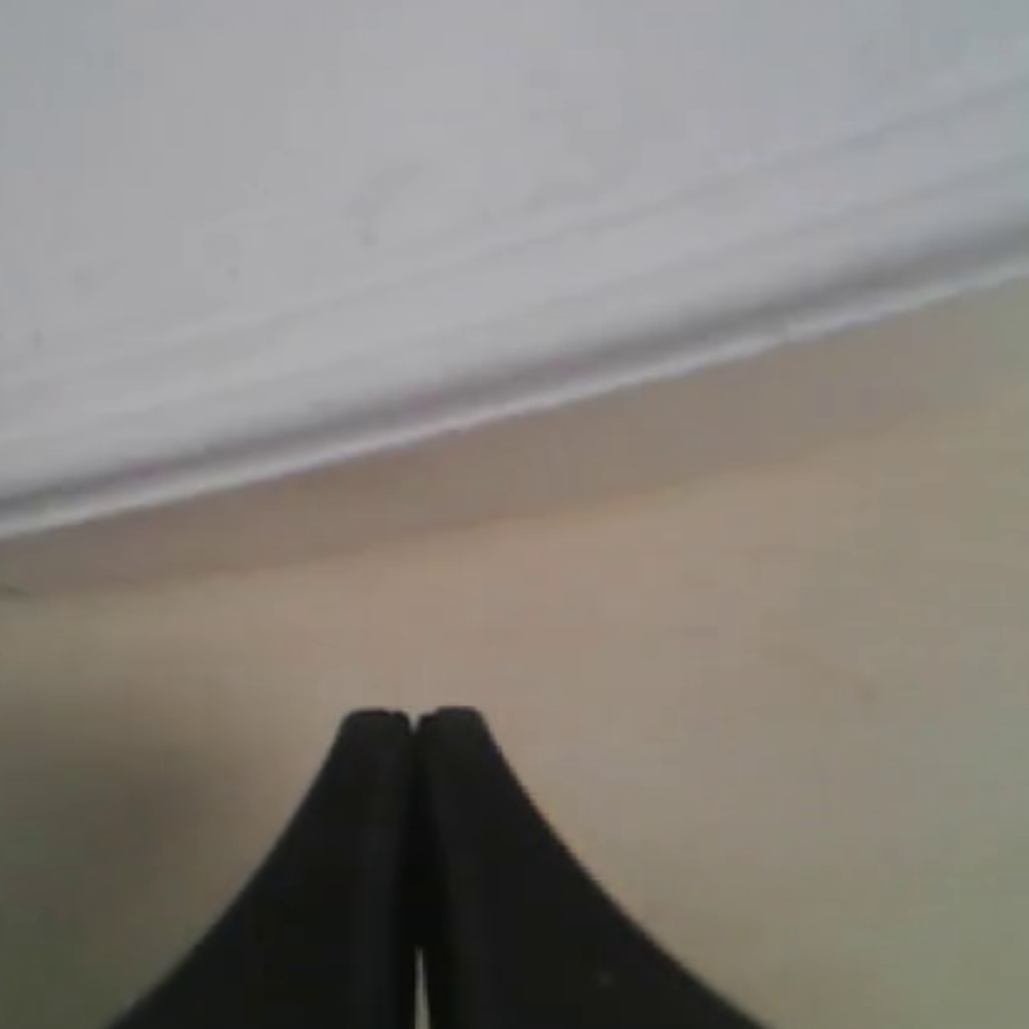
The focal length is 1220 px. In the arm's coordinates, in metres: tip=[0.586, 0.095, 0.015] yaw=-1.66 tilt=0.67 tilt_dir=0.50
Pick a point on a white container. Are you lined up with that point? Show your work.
White container: pixel (356, 160)
Spot straight below the gripper: (558, 776)
Offset right in the image ≈ -0.005 m
Offset up in the image ≈ 0.066 m
Image right, in the arm's axes = (cos(yaw), sin(yaw)) = (cos(-1.66), sin(-1.66)) = (-0.089, -0.996)
Image up, in the arm's axes = (-sin(yaw), cos(yaw)) = (0.996, -0.089)
Move = offset right × image right + offset up × image up = -0.005 × (-0.089, -0.996) + 0.066 × (0.996, -0.089) = (0.066, -0.001) m
New position = tip + move = (0.586, 0.095) + (0.066, -0.001) = (0.652, 0.094) m
Length of the move = √(0.066² + (-0.001)²) = 0.066 m
Lined up (within 0.02 m)? 0.066 ≥ 0.02, so no
